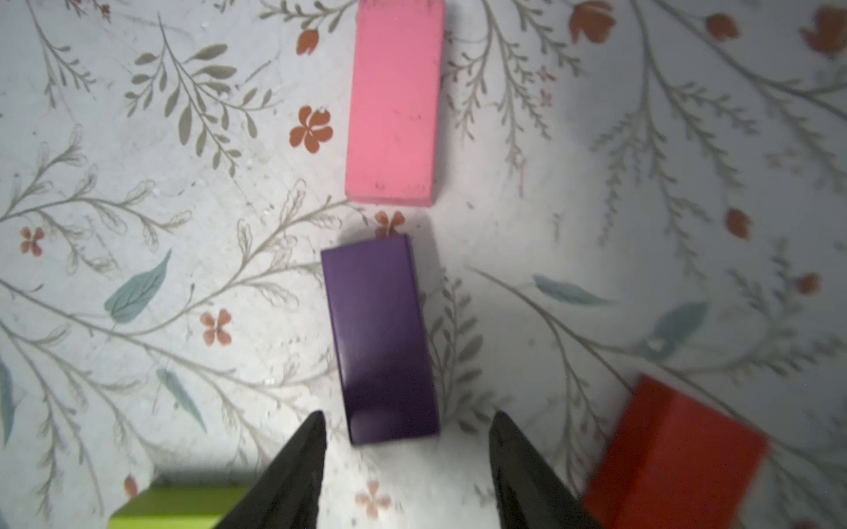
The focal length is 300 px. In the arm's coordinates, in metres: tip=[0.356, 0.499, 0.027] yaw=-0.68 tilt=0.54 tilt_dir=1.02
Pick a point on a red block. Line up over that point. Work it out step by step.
Red block: at (674, 453)
Spot straight below the gripper: (412, 428)
Error right in the image ≈ 0.075 m
Error up in the image ≈ -0.001 m
Image right, in the arm's axes = (cos(yaw), sin(yaw)) = (cos(-0.68), sin(-0.68)) = (0.778, -0.629)
Image up, in the arm's axes = (-sin(yaw), cos(yaw)) = (0.629, 0.778)
Move = error right × image right + error up × image up = 0.075 × (0.778, -0.629) + (-0.001) × (0.629, 0.778) = (0.058, -0.048) m
Target = tip + move = (0.356, 0.499) + (0.058, -0.048) = (0.414, 0.451) m
Length of the move = √(0.058² + (-0.048)²) = 0.075 m
Lined up to begin with (within 0.02 m)? 0.075 ≥ 0.02, so no
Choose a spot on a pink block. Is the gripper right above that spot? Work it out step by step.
Pink block: at (393, 100)
Spot straight below the gripper: (412, 428)
Error right in the image ≈ -0.005 m
Error up in the image ≈ 0.095 m
Image right, in the arm's axes = (cos(yaw), sin(yaw)) = (cos(-0.68), sin(-0.68)) = (0.778, -0.629)
Image up, in the arm's axes = (-sin(yaw), cos(yaw)) = (0.629, 0.778)
Move = error right × image right + error up × image up = -0.005 × (0.778, -0.629) + 0.095 × (0.629, 0.778) = (0.056, 0.077) m
Target = tip + move = (0.356, 0.499) + (0.056, 0.077) = (0.412, 0.576) m
Length of the move = √(0.056² + 0.077²) = 0.095 m
Lined up (within 0.02 m)? 0.095 ≥ 0.02, so no
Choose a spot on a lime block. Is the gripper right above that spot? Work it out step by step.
Lime block: at (178, 509)
Spot straight below the gripper: (412, 428)
Error right in the image ≈ -0.079 m
Error up in the image ≈ -0.029 m
Image right, in the arm's axes = (cos(yaw), sin(yaw)) = (cos(-0.68), sin(-0.68)) = (0.778, -0.629)
Image up, in the arm's axes = (-sin(yaw), cos(yaw)) = (0.629, 0.778)
Move = error right × image right + error up × image up = -0.079 × (0.778, -0.629) + (-0.029) × (0.629, 0.778) = (-0.080, 0.027) m
Target = tip + move = (0.356, 0.499) + (-0.080, 0.027) = (0.276, 0.526) m
Length of the move = √((-0.080)² + 0.027²) = 0.084 m
Lined up (within 0.02 m)? 0.084 ≥ 0.02, so no
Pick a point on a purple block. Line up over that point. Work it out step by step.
Purple block: at (383, 341)
Spot straight below the gripper: (412, 428)
Error right in the image ≈ -0.009 m
Error up in the image ≈ 0.027 m
Image right, in the arm's axes = (cos(yaw), sin(yaw)) = (cos(-0.68), sin(-0.68)) = (0.778, -0.629)
Image up, in the arm's axes = (-sin(yaw), cos(yaw)) = (0.629, 0.778)
Move = error right × image right + error up × image up = -0.009 × (0.778, -0.629) + 0.027 × (0.629, 0.778) = (0.010, 0.027) m
Target = tip + move = (0.356, 0.499) + (0.010, 0.027) = (0.366, 0.526) m
Length of the move = √(0.010² + 0.027²) = 0.029 m
Lined up to begin with (within 0.02 m)? 0.029 ≥ 0.02, so no
